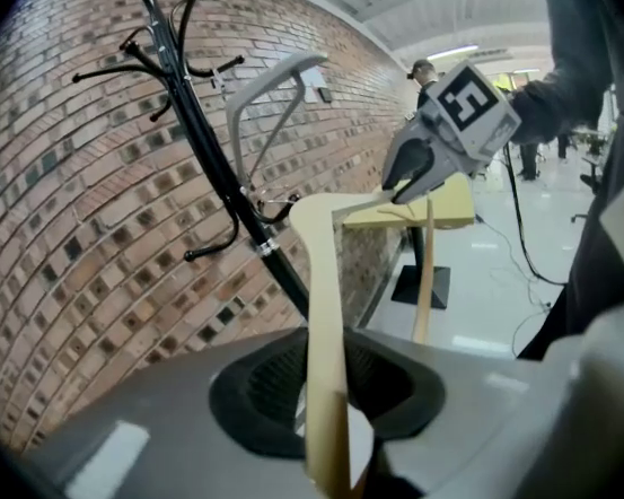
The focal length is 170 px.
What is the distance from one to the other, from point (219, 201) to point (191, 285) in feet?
0.840

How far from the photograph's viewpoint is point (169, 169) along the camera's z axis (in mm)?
365

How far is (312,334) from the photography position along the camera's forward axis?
0.095 meters

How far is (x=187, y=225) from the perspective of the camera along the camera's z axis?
0.415 m

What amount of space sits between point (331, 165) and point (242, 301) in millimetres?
736

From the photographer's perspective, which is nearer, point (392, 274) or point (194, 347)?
point (194, 347)

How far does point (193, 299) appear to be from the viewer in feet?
1.410

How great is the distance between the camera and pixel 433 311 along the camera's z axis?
945 mm

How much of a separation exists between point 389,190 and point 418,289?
3.787 ft

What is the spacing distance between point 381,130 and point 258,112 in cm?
122.4

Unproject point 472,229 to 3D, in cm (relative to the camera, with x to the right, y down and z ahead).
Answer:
(159.3, -19.7, 130.5)

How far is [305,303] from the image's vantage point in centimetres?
41.8

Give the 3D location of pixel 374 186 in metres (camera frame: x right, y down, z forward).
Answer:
(0.442, -0.451, 1.138)

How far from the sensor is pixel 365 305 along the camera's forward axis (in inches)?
43.64

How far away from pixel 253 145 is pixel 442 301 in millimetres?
1345

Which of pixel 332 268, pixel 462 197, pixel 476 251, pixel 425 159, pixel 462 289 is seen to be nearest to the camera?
pixel 332 268

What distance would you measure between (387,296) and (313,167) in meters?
1.061

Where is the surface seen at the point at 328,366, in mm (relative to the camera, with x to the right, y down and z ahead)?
(9, 63, 81)

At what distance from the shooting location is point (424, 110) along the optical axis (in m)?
0.145

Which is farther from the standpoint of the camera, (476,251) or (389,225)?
(476,251)

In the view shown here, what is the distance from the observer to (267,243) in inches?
13.54

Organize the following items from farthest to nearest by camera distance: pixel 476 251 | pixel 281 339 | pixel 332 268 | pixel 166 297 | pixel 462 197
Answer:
pixel 476 251 > pixel 462 197 > pixel 166 297 > pixel 332 268 > pixel 281 339

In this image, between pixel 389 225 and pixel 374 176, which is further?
pixel 374 176
